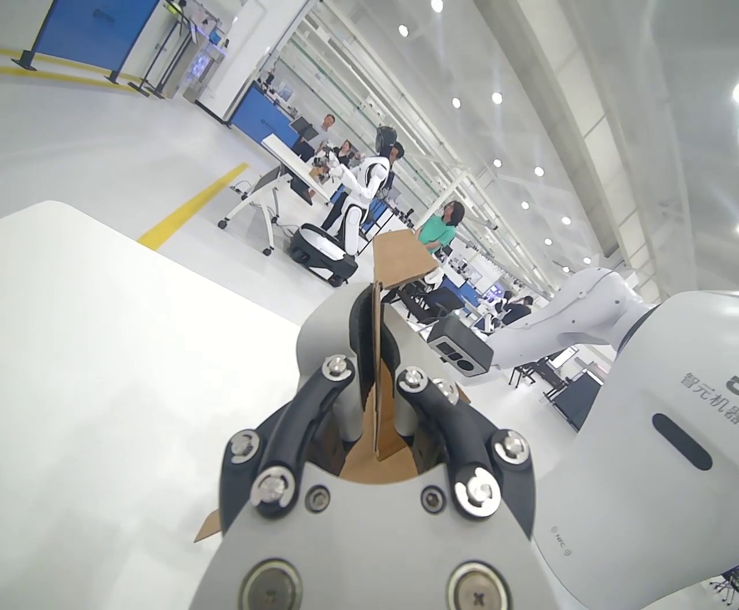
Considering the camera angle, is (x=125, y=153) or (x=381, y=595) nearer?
(x=381, y=595)

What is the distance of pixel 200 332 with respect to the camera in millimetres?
452

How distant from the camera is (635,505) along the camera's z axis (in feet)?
0.967

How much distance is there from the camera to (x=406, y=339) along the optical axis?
107 millimetres

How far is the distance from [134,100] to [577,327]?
175.50 inches

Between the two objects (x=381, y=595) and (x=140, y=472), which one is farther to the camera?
(x=140, y=472)

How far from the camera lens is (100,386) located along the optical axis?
293 mm

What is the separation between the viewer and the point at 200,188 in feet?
7.872

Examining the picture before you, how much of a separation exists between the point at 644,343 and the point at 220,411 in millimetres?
568

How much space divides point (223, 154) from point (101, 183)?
8.186ft

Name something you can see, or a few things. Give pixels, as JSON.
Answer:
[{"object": "cardboard wall", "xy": [381, 370]}]

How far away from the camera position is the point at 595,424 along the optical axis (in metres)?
0.372

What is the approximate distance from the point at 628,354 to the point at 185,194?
2769 mm

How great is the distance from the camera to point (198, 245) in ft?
5.817

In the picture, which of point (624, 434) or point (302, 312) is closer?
point (624, 434)

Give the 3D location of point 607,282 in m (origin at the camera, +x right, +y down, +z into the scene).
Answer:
(0.372, -0.036, 0.431)

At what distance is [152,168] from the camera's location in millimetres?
2076

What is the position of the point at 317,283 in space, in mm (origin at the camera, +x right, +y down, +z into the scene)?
(-566, -202, 2652)
